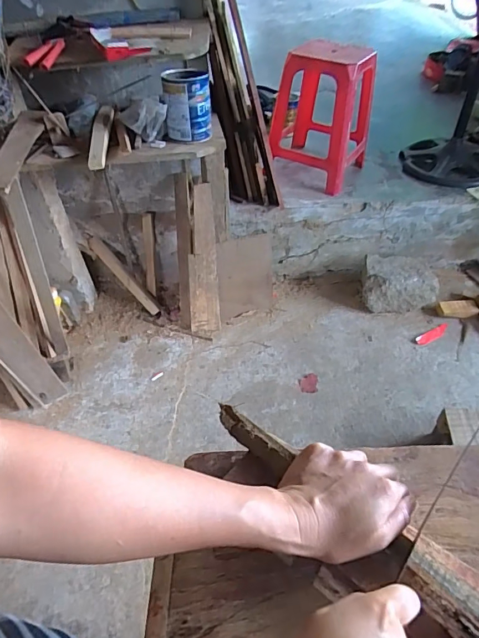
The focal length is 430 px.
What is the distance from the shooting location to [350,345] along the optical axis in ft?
5.355

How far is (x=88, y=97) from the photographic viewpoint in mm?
1327

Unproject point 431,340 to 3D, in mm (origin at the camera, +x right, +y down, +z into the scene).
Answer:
(740, 82, 1645)

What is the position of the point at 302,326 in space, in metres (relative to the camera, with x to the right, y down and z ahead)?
(0.253, 0.030, 1.702)

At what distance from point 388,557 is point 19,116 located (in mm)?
1354

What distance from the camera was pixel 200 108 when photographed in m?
1.139

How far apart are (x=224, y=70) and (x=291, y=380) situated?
115.2 cm

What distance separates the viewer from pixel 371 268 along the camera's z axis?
1670mm

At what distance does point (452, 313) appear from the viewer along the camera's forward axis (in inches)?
67.02

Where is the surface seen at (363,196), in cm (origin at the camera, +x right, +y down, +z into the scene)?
(48.8, -48.2, 167.5)

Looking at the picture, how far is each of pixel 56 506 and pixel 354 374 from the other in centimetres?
140.8

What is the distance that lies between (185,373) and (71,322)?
1.697 ft

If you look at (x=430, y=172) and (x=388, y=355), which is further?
(x=430, y=172)

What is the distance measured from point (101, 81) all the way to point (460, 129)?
1489mm

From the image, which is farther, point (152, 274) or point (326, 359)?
point (152, 274)

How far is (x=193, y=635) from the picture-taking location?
35.2 centimetres

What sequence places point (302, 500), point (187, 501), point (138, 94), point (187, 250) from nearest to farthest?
point (187, 501)
point (302, 500)
point (138, 94)
point (187, 250)

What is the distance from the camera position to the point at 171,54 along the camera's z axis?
1.095m

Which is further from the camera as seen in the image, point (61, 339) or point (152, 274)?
point (152, 274)

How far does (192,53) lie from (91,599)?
1423 millimetres

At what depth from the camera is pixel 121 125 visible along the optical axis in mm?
1223

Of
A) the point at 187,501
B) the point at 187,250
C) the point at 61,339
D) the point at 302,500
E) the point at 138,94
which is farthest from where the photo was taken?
the point at 187,250

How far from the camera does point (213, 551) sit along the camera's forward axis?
39.7 cm
